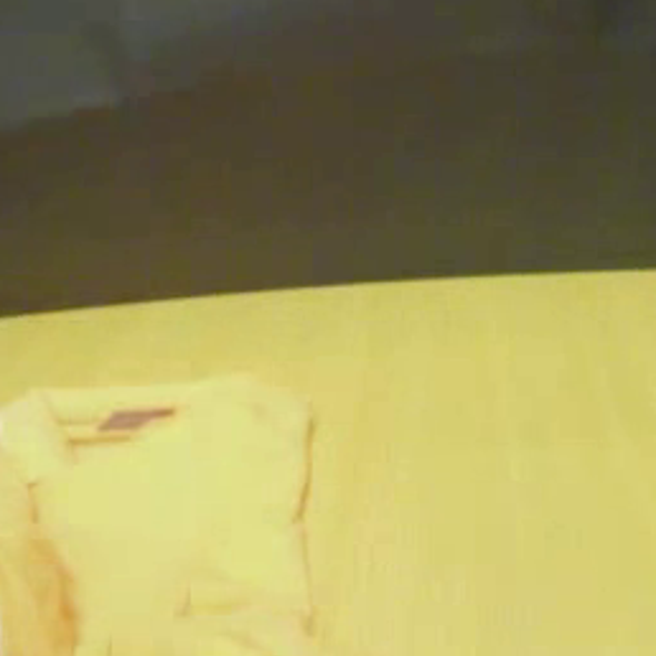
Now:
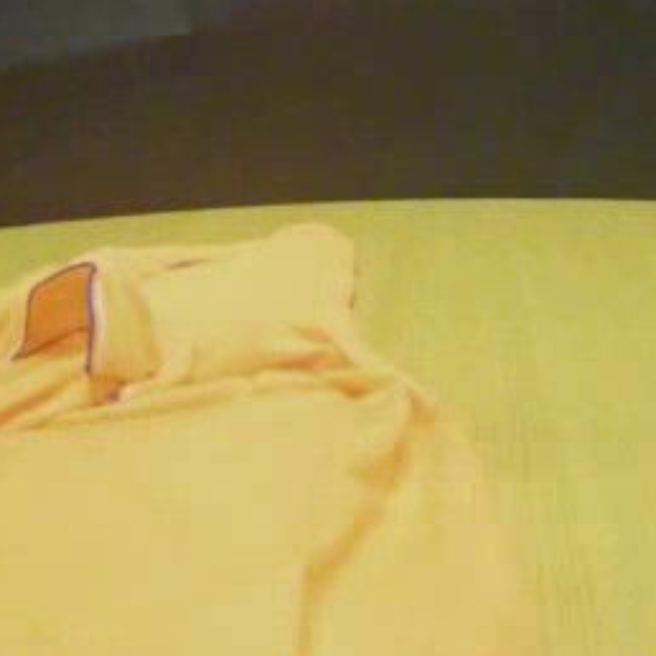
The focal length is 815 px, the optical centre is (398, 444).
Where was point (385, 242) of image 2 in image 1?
[354, 349]
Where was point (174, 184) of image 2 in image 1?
[117, 272]
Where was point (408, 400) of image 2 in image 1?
out of view
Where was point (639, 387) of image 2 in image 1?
[634, 638]
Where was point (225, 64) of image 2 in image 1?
[157, 135]
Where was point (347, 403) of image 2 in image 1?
out of view
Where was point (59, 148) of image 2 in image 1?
out of view
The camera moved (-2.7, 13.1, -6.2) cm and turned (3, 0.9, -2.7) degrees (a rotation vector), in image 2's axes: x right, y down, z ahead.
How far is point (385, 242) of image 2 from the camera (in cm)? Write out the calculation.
In image 1: (354, 349)
Lens distortion: too large to triangulate
Depth by eye ≈ 56.2 cm
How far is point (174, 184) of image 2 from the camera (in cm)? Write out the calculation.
In image 1: (117, 272)
Lens distortion: too large to triangulate
Depth by eye ≈ 68.4 cm
